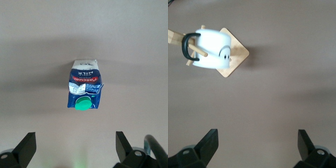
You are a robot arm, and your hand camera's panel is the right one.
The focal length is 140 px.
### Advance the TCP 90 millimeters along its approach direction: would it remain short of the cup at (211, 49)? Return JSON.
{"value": true}

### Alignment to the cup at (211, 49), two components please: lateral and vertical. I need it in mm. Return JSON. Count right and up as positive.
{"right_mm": -121, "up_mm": 134}

